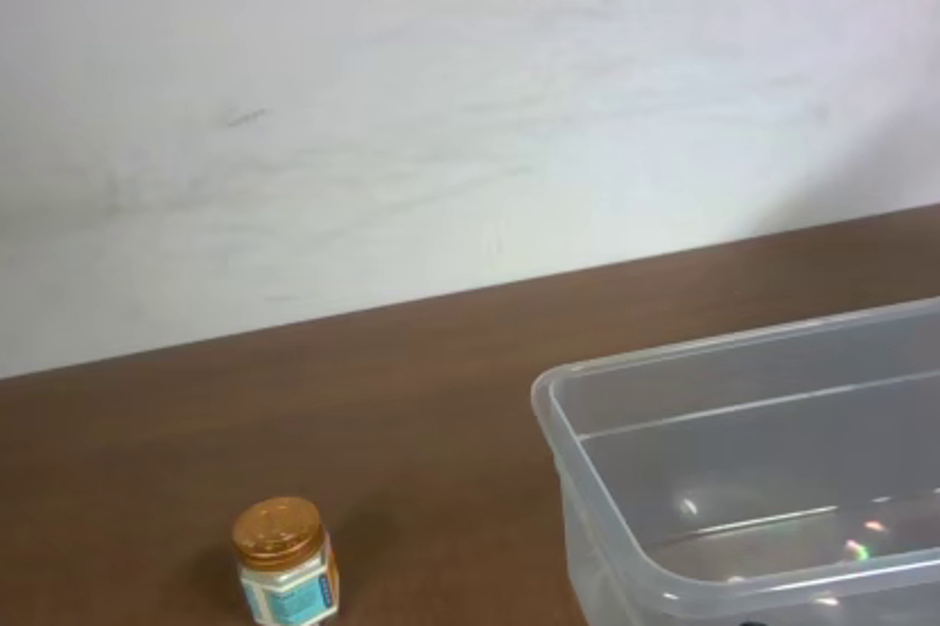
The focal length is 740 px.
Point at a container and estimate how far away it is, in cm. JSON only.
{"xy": [279, 534], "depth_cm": 31.4}
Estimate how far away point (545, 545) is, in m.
0.358
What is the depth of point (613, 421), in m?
0.313
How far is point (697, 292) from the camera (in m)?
0.563
